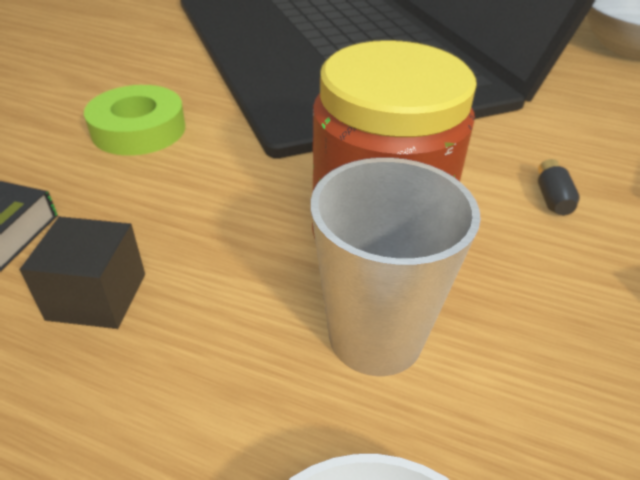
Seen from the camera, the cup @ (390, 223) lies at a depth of 25.4 cm.
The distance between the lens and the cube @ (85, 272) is 24.6 cm.
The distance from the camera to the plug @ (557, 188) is 33.3 cm.
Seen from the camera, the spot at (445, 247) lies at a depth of 23.7 cm.
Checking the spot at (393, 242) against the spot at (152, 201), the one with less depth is the spot at (393, 242).
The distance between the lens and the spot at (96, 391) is 24.4 cm.
